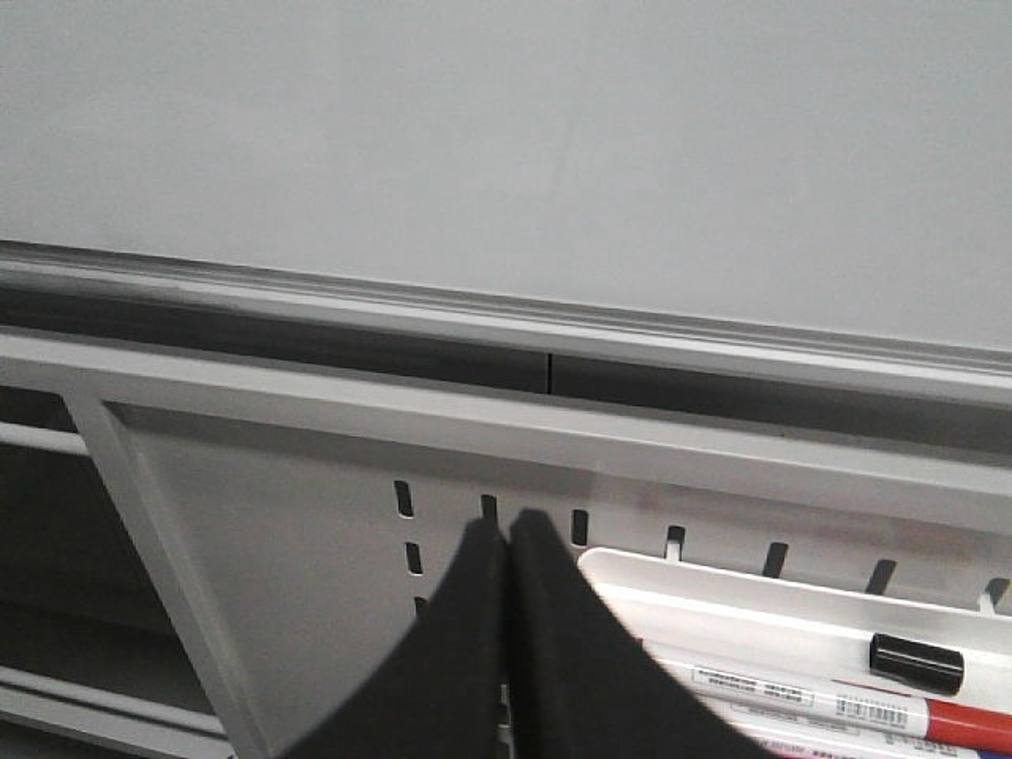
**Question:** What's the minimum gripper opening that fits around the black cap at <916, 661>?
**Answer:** 1.9cm

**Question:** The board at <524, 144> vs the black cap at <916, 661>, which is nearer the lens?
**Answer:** the board

